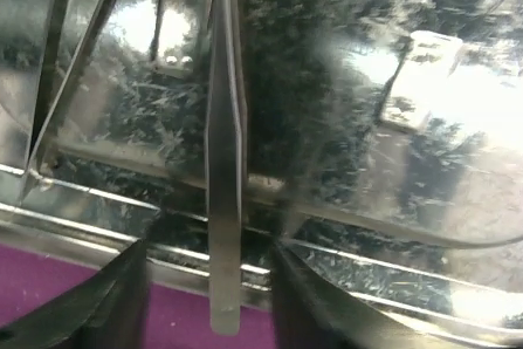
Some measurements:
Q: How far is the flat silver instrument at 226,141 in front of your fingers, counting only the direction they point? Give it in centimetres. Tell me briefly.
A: Approx. 1.0 cm.
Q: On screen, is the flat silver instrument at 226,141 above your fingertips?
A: Yes.
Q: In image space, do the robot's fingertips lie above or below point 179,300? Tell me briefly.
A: In the photo, the robot's fingertips are above point 179,300.
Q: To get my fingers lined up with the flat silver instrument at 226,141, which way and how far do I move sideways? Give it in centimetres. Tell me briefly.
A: Roughly 0.5 cm to the right.
